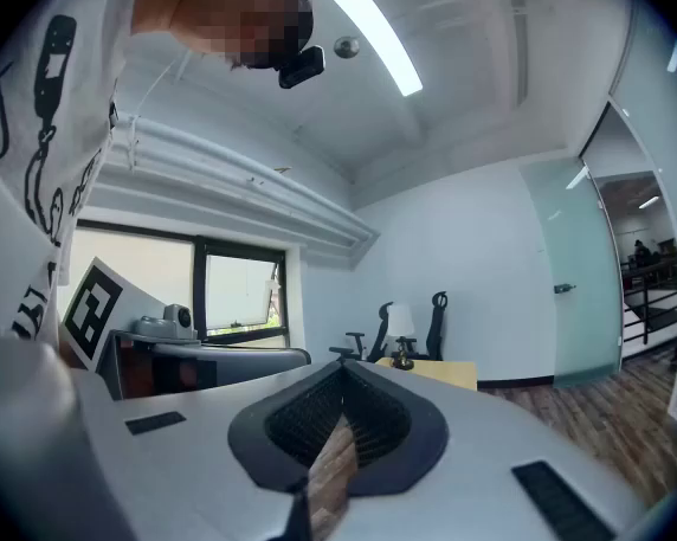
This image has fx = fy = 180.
[request] Tell me how far into the scene the point at (388, 200) sits, measured from the camera.
[a] 4.16 metres [b] 2.30 metres [c] 1.28 metres
[reply] b
[request] With the point at (403, 120) as zero, what's the depth of the point at (368, 146)?
[a] 0.54 metres [b] 2.48 metres [c] 1.15 metres [d] 5.33 metres
[reply] a
[request] Estimate depth: the point at (371, 253).
[a] 0.70 metres [b] 1.60 metres [c] 1.06 metres [d] 2.42 metres
[reply] d
[request] Please estimate how far the point at (434, 137) lies from the point at (371, 253).
[a] 3.90 metres [b] 1.89 metres
[reply] b
[request] Can you measure the point at (403, 120) to the point at (355, 263)?
[a] 0.97 metres [b] 0.47 metres [c] 0.23 metres [d] 2.01 metres
[reply] d
